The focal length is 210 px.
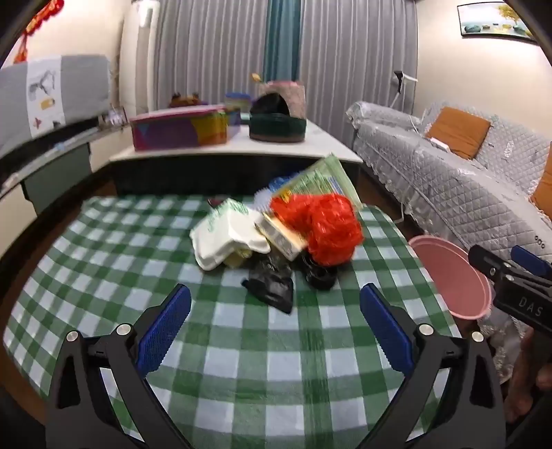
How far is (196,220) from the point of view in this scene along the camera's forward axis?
1.098 feet

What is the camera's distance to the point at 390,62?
55.92 inches

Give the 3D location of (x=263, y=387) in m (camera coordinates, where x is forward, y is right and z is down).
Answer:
(0.156, -0.012, 0.151)

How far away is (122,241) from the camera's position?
280 millimetres

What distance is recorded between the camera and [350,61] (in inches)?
59.21

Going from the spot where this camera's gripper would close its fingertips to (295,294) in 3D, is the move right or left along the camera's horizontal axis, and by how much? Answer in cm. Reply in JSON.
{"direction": "right", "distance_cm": 2.3}

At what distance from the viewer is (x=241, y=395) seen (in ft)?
0.484

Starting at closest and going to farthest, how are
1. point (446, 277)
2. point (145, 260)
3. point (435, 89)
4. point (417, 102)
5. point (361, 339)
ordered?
point (361, 339)
point (145, 260)
point (446, 277)
point (435, 89)
point (417, 102)

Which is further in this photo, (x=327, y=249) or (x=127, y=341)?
(x=327, y=249)

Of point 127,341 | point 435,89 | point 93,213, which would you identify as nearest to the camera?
point 127,341

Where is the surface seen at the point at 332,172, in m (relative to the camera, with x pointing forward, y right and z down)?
(0.276, 0.077, -0.071)

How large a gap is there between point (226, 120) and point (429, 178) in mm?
803

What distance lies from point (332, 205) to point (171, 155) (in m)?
0.297

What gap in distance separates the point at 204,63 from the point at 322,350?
2.262m

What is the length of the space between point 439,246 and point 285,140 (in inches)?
17.99

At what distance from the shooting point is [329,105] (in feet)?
5.928

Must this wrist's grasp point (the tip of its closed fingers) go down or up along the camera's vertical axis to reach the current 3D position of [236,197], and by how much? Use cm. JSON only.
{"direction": "up", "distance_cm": 8.8}

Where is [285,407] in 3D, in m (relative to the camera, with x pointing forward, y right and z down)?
(0.140, 0.008, 0.166)

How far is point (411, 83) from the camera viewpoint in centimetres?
136.8

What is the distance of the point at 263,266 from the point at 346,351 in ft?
0.454

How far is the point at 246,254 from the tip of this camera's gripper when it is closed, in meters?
0.118

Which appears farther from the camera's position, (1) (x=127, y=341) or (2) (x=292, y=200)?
(2) (x=292, y=200)

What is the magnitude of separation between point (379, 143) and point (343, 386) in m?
1.222

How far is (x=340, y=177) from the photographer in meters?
0.272

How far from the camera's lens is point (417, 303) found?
22.9 centimetres

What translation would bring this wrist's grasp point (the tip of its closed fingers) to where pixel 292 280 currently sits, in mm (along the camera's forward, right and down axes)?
(117, 20, 31)

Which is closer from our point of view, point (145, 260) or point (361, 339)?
point (361, 339)
